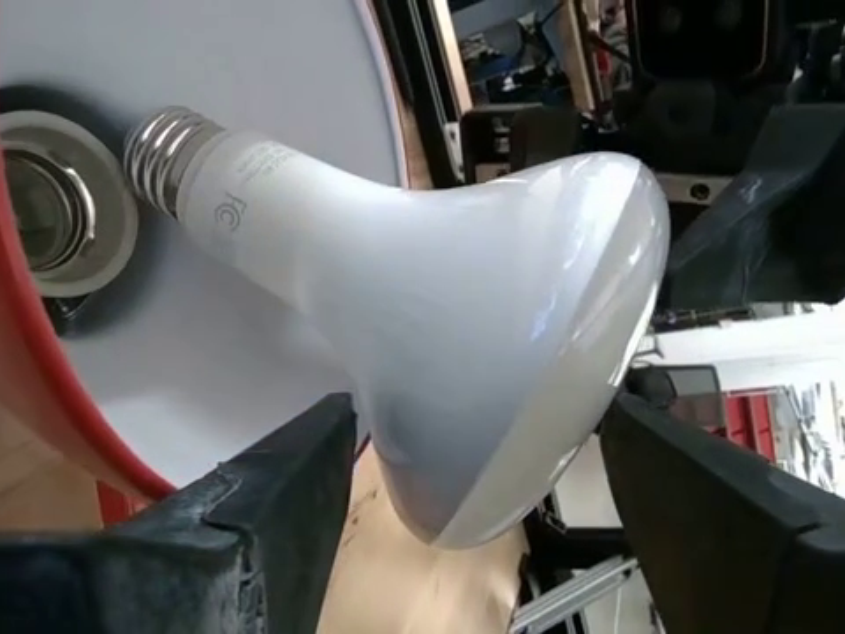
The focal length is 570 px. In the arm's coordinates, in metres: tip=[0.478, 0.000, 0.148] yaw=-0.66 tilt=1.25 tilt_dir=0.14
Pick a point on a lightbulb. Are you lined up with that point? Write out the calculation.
Lightbulb: at (465, 300)
Where the gripper would land if lowered vertically: (5, 472)
Error right in the picture ≈ -0.022 m (as if seen from straight overhead; perspective puts the point's pixel right of the landing spot)
Error up in the picture ≈ 0.015 m
Picture right, in the arm's axes = (cos(yaw), sin(yaw)) = (cos(-0.66), sin(-0.66)) = (0.790, -0.613)
Picture up, in the arm's axes = (-sin(yaw), cos(yaw)) = (0.613, 0.790)
Move = error right × picture right + error up × picture up = -0.022 × (0.790, -0.613) + 0.015 × (0.613, 0.790) = (-0.008, 0.025) m
Goal = tip + move = (0.478, 0.000) + (-0.008, 0.025) = (0.470, 0.025) m
Length of the move = √((-0.008)² + 0.025²) = 0.026 m
Lined up (within 0.02 m)? 0.026 ≥ 0.02, so no
